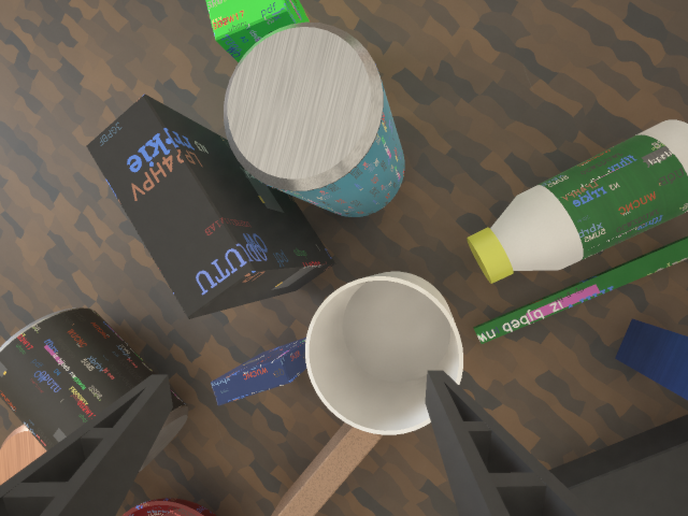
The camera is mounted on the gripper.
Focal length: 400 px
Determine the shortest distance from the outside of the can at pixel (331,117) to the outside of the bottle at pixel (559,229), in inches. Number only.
2.1
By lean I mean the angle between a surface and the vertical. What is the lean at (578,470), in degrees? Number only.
0
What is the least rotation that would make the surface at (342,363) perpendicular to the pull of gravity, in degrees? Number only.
89
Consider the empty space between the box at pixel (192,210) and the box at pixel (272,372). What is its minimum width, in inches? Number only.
1.3
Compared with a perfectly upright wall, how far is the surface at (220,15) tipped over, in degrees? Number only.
90
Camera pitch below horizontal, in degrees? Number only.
77
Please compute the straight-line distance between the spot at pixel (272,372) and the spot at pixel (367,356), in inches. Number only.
3.1
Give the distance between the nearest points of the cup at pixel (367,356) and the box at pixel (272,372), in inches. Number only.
0.5
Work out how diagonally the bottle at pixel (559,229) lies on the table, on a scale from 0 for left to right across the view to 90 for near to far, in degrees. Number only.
27
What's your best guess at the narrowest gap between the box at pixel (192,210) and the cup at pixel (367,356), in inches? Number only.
0.8
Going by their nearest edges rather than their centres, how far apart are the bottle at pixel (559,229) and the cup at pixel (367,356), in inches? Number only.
1.1
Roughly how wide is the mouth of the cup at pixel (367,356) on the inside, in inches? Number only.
2.9
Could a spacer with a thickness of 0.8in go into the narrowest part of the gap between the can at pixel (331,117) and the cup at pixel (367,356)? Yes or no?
yes
